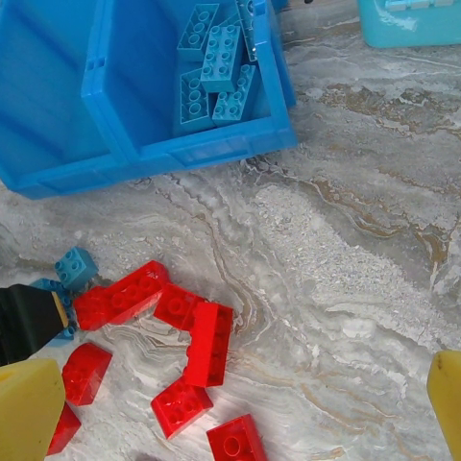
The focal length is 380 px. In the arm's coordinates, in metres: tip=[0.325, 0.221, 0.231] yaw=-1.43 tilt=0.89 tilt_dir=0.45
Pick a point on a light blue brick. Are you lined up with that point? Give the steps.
Light blue brick: pixel (234, 106)
Where the gripper would land, going straight down: (348, 379)
Error right in the image ≈ -0.072 m
Error up in the image ≈ 0.247 m
Image right, in the arm's axes = (cos(yaw), sin(yaw)) = (cos(-1.43), sin(-1.43)) = (0.140, -0.990)
Image up, in the arm's axes = (-sin(yaw), cos(yaw)) = (0.990, 0.140)
Move = error right · image right + error up · image up = -0.072 · (0.140, -0.990) + 0.247 · (0.990, 0.140) = (0.234, 0.106) m
Goal = tip + move = (0.325, 0.221) + (0.234, 0.106) = (0.559, 0.327) m
Length of the move = √(0.234² + 0.106²) = 0.257 m
Lined up (within 0.02 m)? 0.257 ≥ 0.02, so no
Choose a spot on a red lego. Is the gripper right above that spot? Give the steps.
Red lego: pixel (84, 369)
Where the gripper would land, going straight down: (348, 379)
Error right in the image ≈ -0.227 m
Error up in the image ≈ 0.013 m
Image right, in the arm's axes = (cos(yaw), sin(yaw)) = (cos(-1.43), sin(-1.43)) = (0.140, -0.990)
Image up, in the arm's axes = (-sin(yaw), cos(yaw)) = (0.990, 0.140)
Move = error right · image right + error up · image up = -0.227 · (0.140, -0.990) + 0.013 · (0.990, 0.140) = (-0.019, 0.227) m
Goal = tip + move = (0.325, 0.221) + (-0.019, 0.227) = (0.306, 0.448) m
Length of the move = √((-0.019)² + 0.227²) = 0.228 m
Lined up (within 0.02 m)? 0.228 ≥ 0.02, so no
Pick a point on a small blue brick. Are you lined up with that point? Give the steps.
Small blue brick: pixel (77, 268)
Where the gripper would land, going straight down: (348, 379)
Error right in the image ≈ -0.246 m
Error up in the image ≈ 0.108 m
Image right, in the arm's axes = (cos(yaw), sin(yaw)) = (cos(-1.43), sin(-1.43)) = (0.140, -0.990)
Image up, in the arm's axes = (-sin(yaw), cos(yaw)) = (0.990, 0.140)
Move = error right · image right + error up · image up = -0.246 · (0.140, -0.990) + 0.108 · (0.990, 0.140) = (0.072, 0.259) m
Goal = tip + move = (0.325, 0.221) + (0.072, 0.259) = (0.397, 0.480) m
Length of the move = √(0.072² + 0.259²) = 0.269 m
Lined up (within 0.02 m)? 0.269 ≥ 0.02, so no
